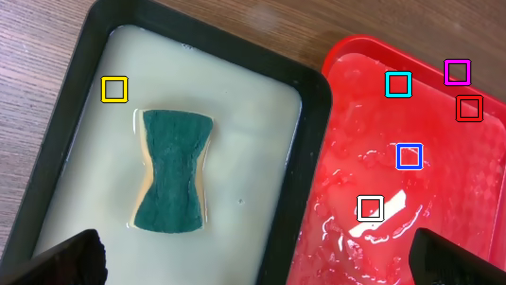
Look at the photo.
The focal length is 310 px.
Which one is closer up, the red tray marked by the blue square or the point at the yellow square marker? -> The point at the yellow square marker.
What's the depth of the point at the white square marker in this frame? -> 0.309 meters.
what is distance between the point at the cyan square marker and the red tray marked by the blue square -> 0.077 meters.
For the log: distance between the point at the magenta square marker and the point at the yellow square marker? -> 0.368 meters.
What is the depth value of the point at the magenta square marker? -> 0.351 meters.
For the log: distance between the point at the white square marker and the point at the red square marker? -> 0.177 meters.
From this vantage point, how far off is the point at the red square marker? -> 0.352 meters.
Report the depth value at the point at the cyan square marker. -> 0.319 meters.
